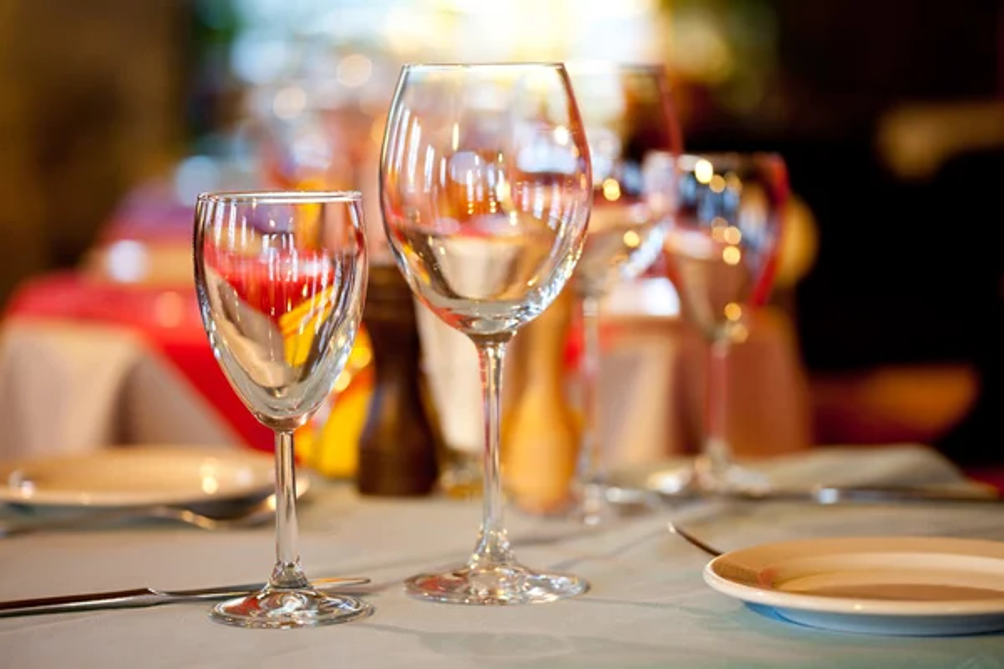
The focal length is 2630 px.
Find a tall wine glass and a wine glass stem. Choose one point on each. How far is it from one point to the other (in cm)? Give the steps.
Tall wine glass: at (486, 250), depth ≈ 107.5 cm
Wine glass stem: at (492, 472), depth ≈ 108.5 cm
Gap in the image plane ≈ 9.2 cm
Depth gap = 108.5 − 107.5 = 1.0 cm
Total distance = √(gap in the image plane² + depth gap²) = √(9.2² + 1.0²) = 9.3 cm
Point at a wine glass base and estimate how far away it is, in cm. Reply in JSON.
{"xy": [494, 586], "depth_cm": 107.4}
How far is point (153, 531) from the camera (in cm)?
123.6
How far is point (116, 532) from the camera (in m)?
1.23
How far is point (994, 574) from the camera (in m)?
1.05
